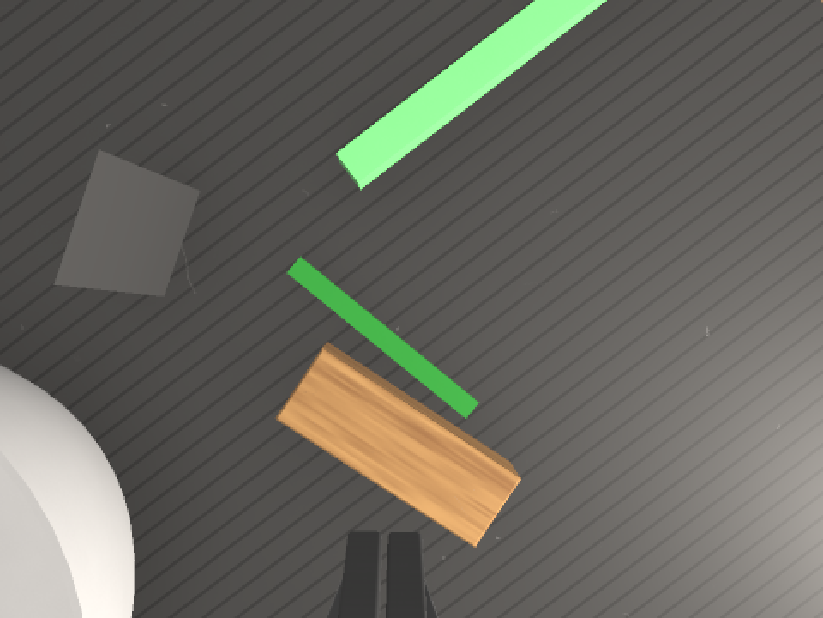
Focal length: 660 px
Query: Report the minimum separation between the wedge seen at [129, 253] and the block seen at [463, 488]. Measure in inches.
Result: 2.6
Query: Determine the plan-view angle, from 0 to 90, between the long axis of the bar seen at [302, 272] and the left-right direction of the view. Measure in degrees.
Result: 39
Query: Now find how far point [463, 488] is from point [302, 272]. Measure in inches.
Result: 4.2
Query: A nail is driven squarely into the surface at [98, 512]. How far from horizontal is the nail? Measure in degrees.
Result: 8
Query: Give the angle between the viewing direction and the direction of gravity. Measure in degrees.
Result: 4
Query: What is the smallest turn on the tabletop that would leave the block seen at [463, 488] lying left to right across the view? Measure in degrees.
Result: 34
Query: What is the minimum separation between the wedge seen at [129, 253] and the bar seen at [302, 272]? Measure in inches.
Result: 1.8
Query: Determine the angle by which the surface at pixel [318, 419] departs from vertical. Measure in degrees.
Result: 90
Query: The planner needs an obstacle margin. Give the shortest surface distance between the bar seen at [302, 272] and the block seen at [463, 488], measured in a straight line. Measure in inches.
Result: 0.2
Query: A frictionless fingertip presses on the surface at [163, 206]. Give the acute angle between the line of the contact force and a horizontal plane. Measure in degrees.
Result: 17
